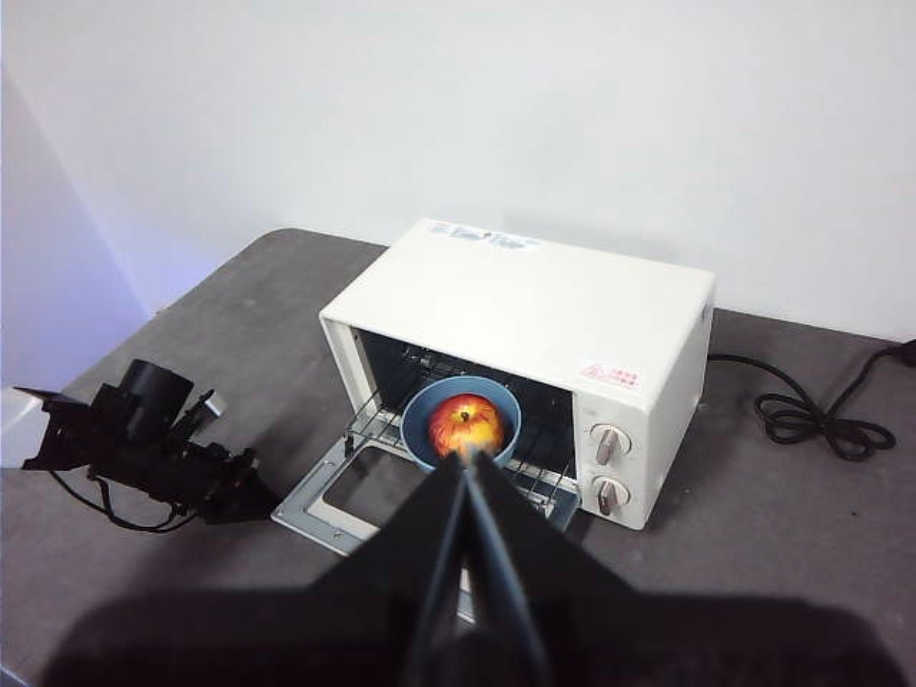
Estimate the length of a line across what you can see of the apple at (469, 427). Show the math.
True span ≈ 7.3 cm
Edge pixels: (430, 440), (499, 418)
Apparent span = sqrt((499 - 430)^2 + (440 - 418)^2) = 72 px
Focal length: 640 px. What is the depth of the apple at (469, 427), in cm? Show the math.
Depth = focal length * true span / apparent span = 640 * 7.3 / 72 = 64.9 cm
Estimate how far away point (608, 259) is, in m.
0.686
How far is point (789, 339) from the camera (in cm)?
85.1
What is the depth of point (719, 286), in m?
0.895
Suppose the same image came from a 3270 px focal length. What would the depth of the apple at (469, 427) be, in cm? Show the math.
Depth = focal length * true span / apparent span = 3270 * 7.3 / 72 = 331.5 cm
